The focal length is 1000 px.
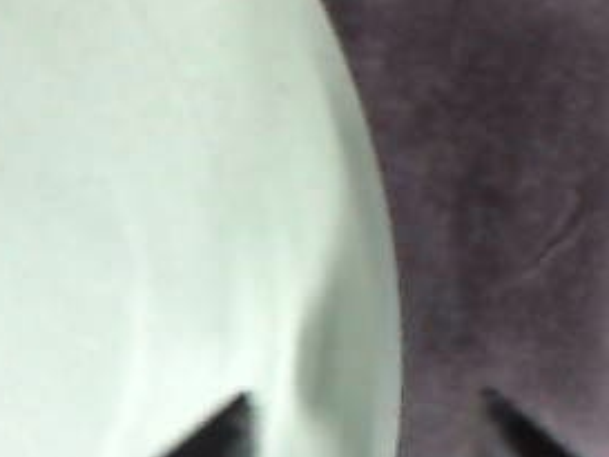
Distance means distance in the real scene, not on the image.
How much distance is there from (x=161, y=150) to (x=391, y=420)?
48mm

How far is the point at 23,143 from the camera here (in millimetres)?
146

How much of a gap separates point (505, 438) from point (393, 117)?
0.163 feet

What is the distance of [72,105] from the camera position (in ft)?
0.47

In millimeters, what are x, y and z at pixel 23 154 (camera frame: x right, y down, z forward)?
(-40, -10, 147)

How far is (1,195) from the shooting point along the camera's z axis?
149mm

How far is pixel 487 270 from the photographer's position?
0.464 ft

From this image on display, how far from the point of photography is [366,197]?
4.94 inches

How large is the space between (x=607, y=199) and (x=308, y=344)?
0.04 m

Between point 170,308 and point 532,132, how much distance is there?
2.23 inches

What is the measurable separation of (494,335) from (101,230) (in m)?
0.06

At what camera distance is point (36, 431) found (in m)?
0.15

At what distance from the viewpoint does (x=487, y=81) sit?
13.7 centimetres

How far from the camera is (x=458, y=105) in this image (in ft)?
0.45

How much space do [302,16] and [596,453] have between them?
0.242 ft

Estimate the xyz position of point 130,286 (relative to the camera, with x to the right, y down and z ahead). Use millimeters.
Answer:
(-25, 8, 146)

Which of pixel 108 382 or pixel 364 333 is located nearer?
pixel 364 333

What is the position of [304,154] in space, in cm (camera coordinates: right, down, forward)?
(0.0, -1.0, 13.0)

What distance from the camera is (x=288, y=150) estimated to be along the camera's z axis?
5.17 inches

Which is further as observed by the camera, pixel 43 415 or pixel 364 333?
pixel 43 415
